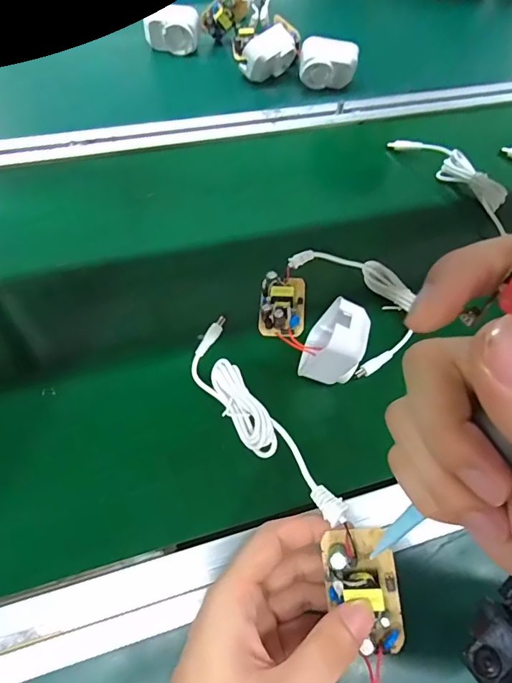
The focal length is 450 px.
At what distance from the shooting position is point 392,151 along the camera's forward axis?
532 millimetres

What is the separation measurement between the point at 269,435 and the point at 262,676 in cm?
12.8

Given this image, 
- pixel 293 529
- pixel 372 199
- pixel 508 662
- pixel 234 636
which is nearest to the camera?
pixel 508 662

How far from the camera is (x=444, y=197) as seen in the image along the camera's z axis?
1.719 ft

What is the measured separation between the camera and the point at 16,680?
24.5 cm

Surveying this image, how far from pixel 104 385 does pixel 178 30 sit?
460 mm

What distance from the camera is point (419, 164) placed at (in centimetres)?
52.3

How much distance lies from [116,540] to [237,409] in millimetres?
232

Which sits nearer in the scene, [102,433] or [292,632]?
[292,632]

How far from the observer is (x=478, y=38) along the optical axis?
3.531 feet

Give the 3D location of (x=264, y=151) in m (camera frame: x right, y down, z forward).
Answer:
(0.019, -0.410, 0.969)

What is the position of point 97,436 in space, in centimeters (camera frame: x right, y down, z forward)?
(-16.7, 10.0, 47.0)

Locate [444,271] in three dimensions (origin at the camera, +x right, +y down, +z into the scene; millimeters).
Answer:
(56, -21, 132)

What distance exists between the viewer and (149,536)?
0.46m

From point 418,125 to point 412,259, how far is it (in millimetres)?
498

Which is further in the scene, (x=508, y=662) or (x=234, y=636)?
(x=234, y=636)

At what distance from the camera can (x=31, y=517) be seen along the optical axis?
1.296ft

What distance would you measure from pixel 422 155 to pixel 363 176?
17.95 inches

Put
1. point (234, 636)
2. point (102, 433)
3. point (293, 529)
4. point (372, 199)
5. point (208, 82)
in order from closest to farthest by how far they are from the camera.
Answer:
point (234, 636) → point (293, 529) → point (102, 433) → point (208, 82) → point (372, 199)

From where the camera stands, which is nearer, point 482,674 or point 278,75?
point 482,674

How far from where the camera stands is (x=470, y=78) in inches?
45.19

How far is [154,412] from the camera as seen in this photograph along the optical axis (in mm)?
514

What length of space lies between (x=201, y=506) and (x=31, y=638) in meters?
0.24
